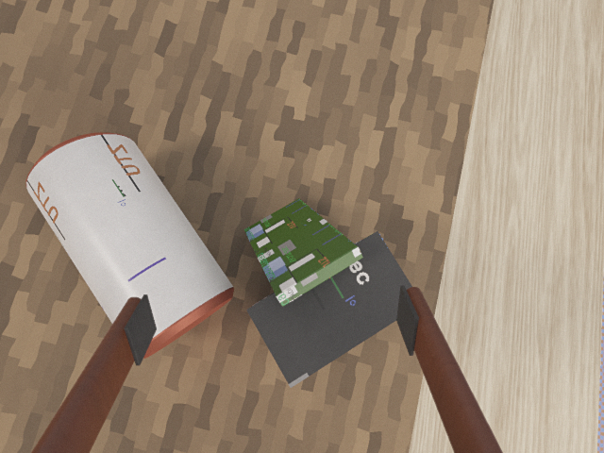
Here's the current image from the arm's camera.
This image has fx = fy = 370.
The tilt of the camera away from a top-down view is 9°.
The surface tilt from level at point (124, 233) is 11°.
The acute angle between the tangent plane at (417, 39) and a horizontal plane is 0°.
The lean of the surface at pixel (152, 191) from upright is 30°.
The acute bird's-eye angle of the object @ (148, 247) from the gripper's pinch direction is 56°.
